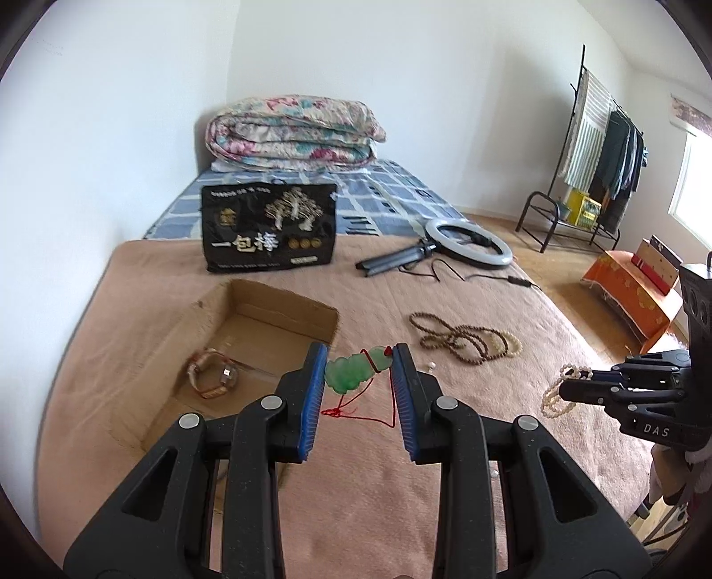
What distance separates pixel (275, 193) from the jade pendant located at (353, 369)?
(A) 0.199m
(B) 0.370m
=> (B)
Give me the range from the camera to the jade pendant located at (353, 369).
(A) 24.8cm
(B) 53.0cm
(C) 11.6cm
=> (C)
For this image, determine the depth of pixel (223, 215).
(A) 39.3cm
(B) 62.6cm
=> (A)
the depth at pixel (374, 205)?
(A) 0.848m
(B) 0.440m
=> (A)
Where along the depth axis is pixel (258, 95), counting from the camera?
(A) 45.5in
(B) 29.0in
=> (A)
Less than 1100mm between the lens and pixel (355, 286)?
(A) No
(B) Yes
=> (B)
